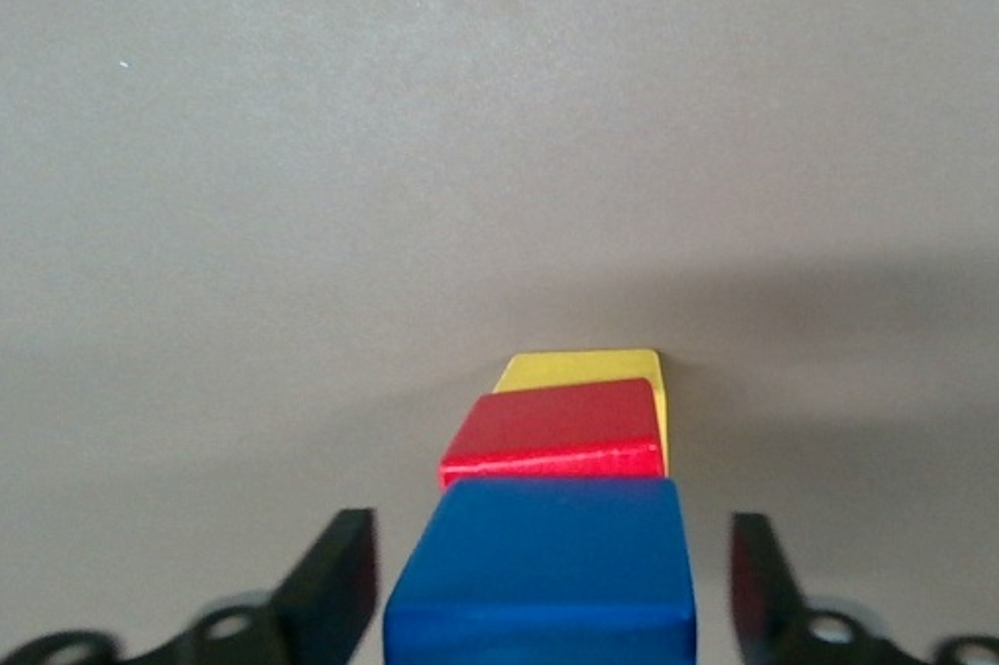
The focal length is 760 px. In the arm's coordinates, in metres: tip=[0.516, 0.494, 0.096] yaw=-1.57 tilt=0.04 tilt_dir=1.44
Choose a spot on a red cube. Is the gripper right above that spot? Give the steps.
Red cube: pixel (577, 431)
Spot straight below the gripper: (560, 545)
Offset right in the image ≈ 0.002 m
Offset up in the image ≈ 0.021 m
Image right, in the arm's axes = (cos(yaw), sin(yaw)) = (cos(-1.57), sin(-1.57)) = (0.001, -1.000)
Image up, in the arm's axes = (-sin(yaw), cos(yaw)) = (1.000, 0.001)
Move = offset right × image right + offset up × image up = 0.002 × (0.001, -1.000) + 0.021 × (1.000, 0.001) = (0.021, -0.002) m
Target = tip + move = (0.516, 0.494) + (0.021, -0.002) = (0.537, 0.492) m
Length of the move = √(0.021² + (-0.002)²) = 0.021 m
Lined up (within 0.02 m)? 0.021 ≥ 0.02, so no
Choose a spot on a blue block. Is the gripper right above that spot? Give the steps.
Blue block: pixel (541, 618)
Spot straight below the gripper: (560, 545)
Offset right in the image ≈ 0.001 m
Offset up in the image ≈ 0.011 m (measured in the arm's xy plane; from this camera angle, the point appears below the landing spot)
Image right, in the arm's axes = (cos(yaw), sin(yaw)) = (cos(-1.57), sin(-1.57)) = (0.001, -1.000)
Image up, in the arm's axes = (-sin(yaw), cos(yaw)) = (1.000, 0.001)
Move = offset right × image right + offset up × image up = 0.001 × (0.001, -1.000) + 0.011 × (1.000, 0.001) = (0.011, -0.001) m
Target = tip + move = (0.516, 0.494) + (0.011, -0.001) = (0.527, 0.493) m
Length of the move = √(0.011² + (-0.001)²) = 0.011 m
Lined up (within 0.02 m)? 0.011 < 0.02, so yes
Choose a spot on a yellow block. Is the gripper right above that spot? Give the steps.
Yellow block: pixel (541, 368)
Spot straight below the gripper: (560, 545)
Offset right in the image ≈ -0.014 m
Offset up in the image ≈ 0.019 m
Image right, in the arm's axes = (cos(yaw), sin(yaw)) = (cos(-1.57), sin(-1.57)) = (0.001, -1.000)
Image up, in the arm's axes = (-sin(yaw), cos(yaw)) = (1.000, 0.001)
Move = offset right × image right + offset up × image up = -0.014 × (0.001, -1.000) + 0.019 × (1.000, 0.001) = (0.019, 0.014) m
Target = tip + move = (0.516, 0.494) + (0.019, 0.014) = (0.535, 0.508) m
Length of the move = √(0.019² + 0.014²) = 0.024 m
Lined up (within 0.02 m)? 0.024 ≥ 0.02, so no
